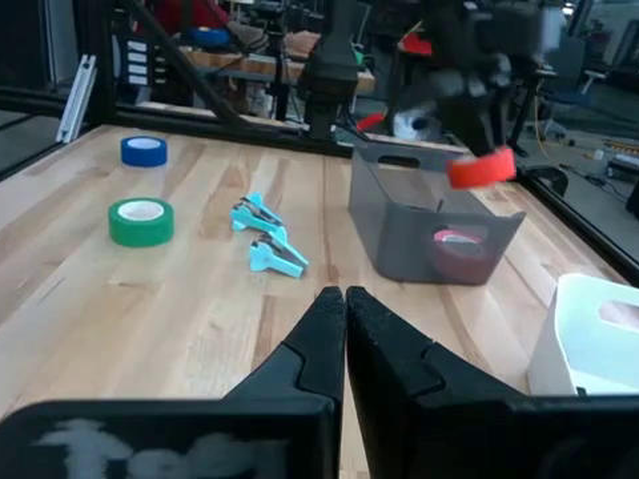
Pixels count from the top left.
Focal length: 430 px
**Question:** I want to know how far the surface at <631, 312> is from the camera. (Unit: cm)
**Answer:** 43.7

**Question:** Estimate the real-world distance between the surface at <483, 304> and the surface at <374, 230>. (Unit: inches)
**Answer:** 4.9

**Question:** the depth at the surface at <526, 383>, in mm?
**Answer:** 326

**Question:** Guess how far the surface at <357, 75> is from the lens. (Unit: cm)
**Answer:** 67.7

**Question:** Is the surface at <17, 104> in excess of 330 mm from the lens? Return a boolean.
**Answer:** true

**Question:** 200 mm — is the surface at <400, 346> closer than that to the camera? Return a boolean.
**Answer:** true

